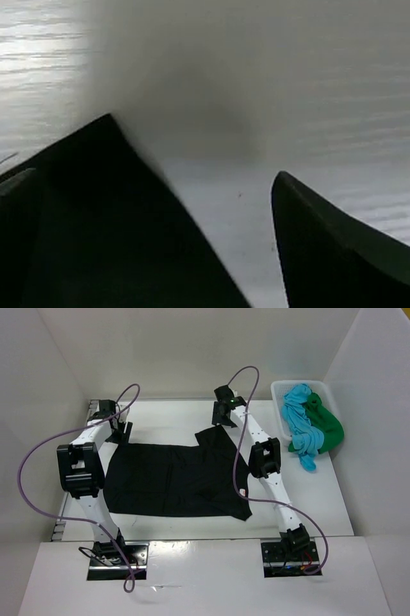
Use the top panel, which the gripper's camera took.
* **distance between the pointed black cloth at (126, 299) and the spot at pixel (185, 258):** 2.7 cm
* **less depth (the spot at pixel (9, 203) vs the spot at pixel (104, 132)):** the spot at pixel (9, 203)
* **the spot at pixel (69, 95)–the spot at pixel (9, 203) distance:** 4.9 cm
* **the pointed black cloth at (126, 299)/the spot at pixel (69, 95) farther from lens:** the pointed black cloth at (126, 299)
